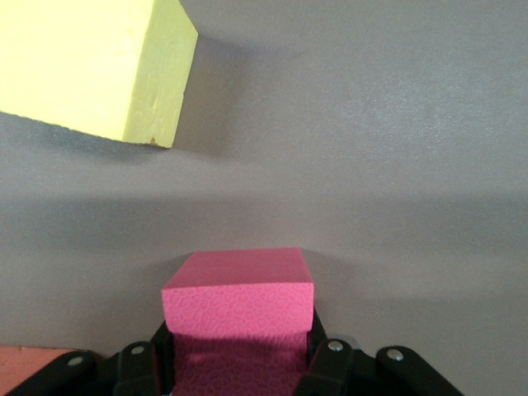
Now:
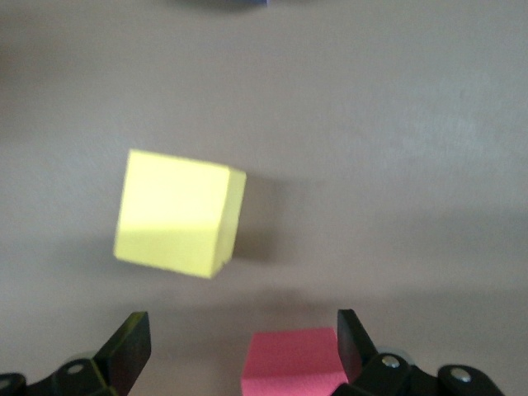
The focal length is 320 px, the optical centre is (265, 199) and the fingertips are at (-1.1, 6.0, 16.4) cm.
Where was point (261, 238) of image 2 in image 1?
[215, 128]
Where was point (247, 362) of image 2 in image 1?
[178, 274]
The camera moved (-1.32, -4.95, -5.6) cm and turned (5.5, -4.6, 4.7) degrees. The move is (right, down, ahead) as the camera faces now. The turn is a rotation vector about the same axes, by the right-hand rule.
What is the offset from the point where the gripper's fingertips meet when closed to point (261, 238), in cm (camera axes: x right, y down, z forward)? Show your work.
Same point in image 1: (215, 128)
Lens distortion: small
With the camera's turn undone = (215, 128) rotated by (-5.5, 4.6, -4.7) degrees = (237, 163)
Shift in y = 163 - 238 = -75 px
Pixels from centre = 163 - 199 = -36 px
Depth = (focal length · move down - pixels from centre · move ahead) / shift = (320 · (-4.95) - (-36) · (-5.6)) / (-75) = (-1584 - 201.6) / (-75) = -1785.6 / (-75) = 23.8 cm
Right of the camera = (x - centre x) · depth / focal length = (261 - 265) · 23.8 / 320 = -0.3 cm
Down from the camera = (y - centre y) · depth / focal length = (238 - 199) · 23.8 / 320 = 2.9 cm
From the fingertips = (right, down, depth) - fingertips = (-0.3, 2.9, 23.8) - (-1.1, 6.0, 16.4) = (0.8, -3.1, 7.4) cm
Between the fingers? no
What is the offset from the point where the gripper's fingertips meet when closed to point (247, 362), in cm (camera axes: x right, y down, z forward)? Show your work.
Same point in image 1: (178, 274)
Lens distortion: small
With the camera's turn undone = (178, 274) rotated by (-5.5, 4.6, -4.7) degrees = (211, 312)
Shift in y = 312 - 362 = -50 px
Pixels from centre = 312 - 199 = 113 px
Depth = (focal length · move down - pixels from centre · move ahead) / shift = (320 · (-4.95) - 113 · (-5.6)) / (-50) = (-1584 - (-632.8)) / (-50) = -951.2 / (-50) = 19.0 cm
Right of the camera = (x - centre x) · depth / focal length = (247 - 265) · 19.0 / 320 = -1.1 cm
Down from the camera = (y - centre y) · depth / focal length = (362 - 199) · 19.0 / 320 = 9.7 cm
From the fingertips = (right, down, depth) - fingertips = (-1.1, 9.7, 19.0) - (-1.1, 6.0, 16.4) = (0.0, 3.7, 2.6) cm
Between the fingers? no
